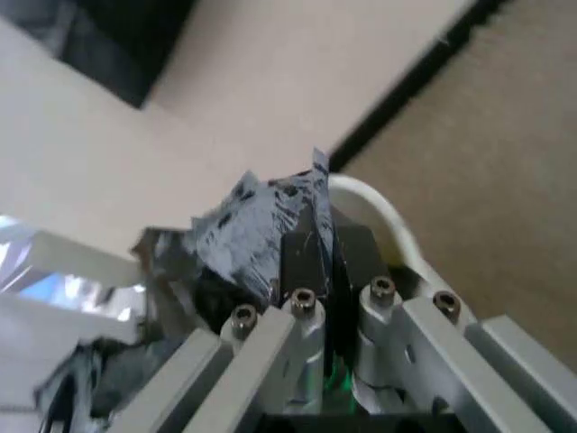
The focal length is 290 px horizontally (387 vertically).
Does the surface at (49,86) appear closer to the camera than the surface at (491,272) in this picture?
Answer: no
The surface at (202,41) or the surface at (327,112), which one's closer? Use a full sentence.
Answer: From the camera's viewpoint, the closer of the surface at (327,112) and the surface at (202,41) is the surface at (202,41).
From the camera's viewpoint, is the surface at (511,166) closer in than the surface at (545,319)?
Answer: no
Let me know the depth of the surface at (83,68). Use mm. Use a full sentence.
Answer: The depth at the surface at (83,68) is 429 mm.
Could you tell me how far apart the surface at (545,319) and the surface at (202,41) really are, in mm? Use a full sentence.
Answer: The surface at (545,319) and the surface at (202,41) sit about 555 mm from each other.
